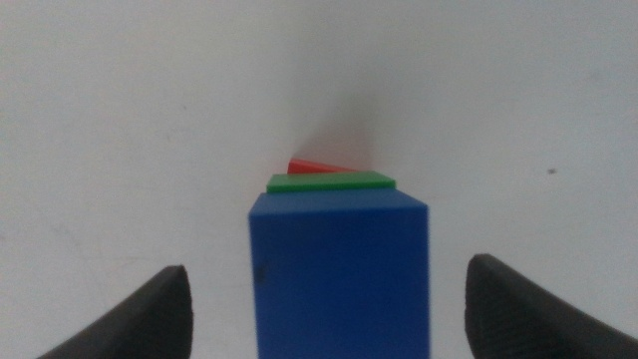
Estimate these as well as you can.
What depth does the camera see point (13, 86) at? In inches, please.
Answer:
Around 10.1in.
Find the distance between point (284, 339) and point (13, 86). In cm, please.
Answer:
approx 21.6cm
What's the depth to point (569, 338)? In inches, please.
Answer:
The camera is 3.0in from point (569, 338).
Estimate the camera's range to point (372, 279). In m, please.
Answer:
Around 0.175m.
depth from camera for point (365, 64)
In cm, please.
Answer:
Around 26.3cm.
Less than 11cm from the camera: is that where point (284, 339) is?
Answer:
no
